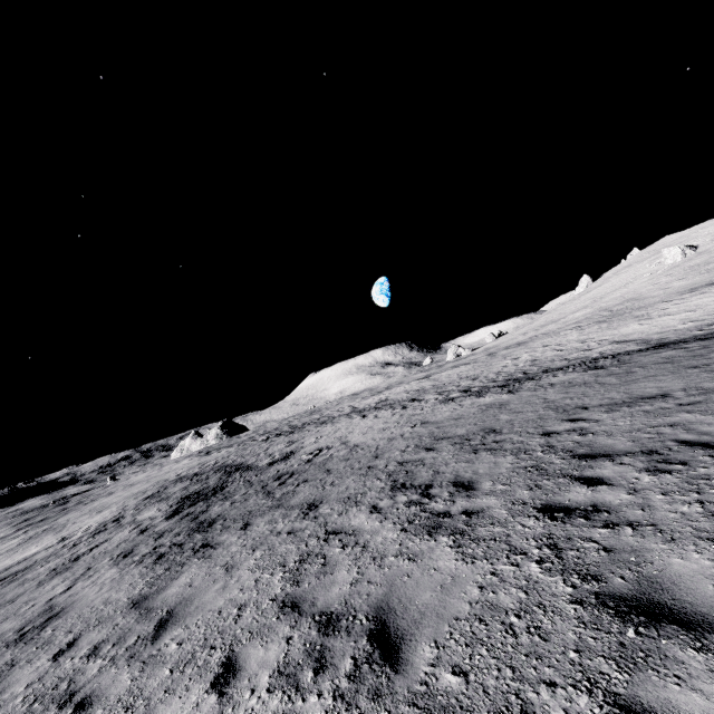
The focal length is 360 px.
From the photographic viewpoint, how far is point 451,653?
338 centimetres

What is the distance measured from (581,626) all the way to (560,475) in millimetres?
3580

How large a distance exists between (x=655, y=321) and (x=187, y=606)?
2934 centimetres

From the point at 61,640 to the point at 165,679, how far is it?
3757mm

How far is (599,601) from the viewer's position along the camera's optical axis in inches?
134

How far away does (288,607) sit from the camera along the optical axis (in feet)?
16.6

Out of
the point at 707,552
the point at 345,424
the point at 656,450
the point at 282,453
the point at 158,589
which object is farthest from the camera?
the point at 345,424

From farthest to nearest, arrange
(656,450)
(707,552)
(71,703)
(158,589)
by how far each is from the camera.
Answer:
(158,589), (656,450), (71,703), (707,552)

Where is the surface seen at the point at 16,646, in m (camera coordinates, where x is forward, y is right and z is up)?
(6.81, -6.50, -5.52)

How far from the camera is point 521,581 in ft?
13.2

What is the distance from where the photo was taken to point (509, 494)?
20.7 ft

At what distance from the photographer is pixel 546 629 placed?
329cm

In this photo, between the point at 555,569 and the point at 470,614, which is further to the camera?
the point at 555,569

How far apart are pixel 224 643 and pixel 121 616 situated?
338 cm

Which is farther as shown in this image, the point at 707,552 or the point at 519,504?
the point at 519,504

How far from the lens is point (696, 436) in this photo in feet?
20.1

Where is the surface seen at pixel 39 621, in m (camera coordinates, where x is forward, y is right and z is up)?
(7.68, -6.83, -5.70)

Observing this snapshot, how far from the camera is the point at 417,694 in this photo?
10.1 ft

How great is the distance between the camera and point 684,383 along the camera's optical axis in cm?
945

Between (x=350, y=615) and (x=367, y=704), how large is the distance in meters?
1.32

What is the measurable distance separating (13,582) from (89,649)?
10.0 meters

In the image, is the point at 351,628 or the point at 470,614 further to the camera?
the point at 351,628

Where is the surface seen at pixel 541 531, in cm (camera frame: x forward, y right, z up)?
(486, 252, -238)
